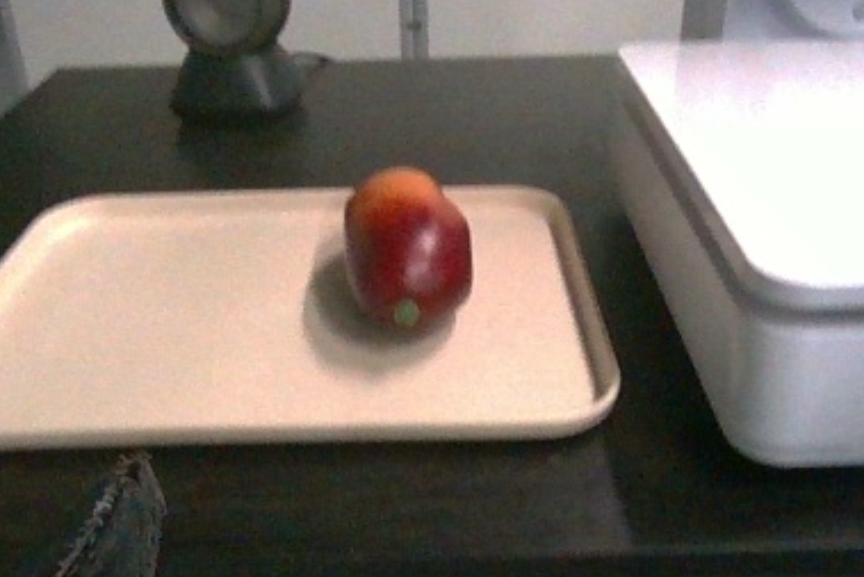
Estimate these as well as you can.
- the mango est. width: 2 inches
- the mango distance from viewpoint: 16 inches
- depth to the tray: 18 inches
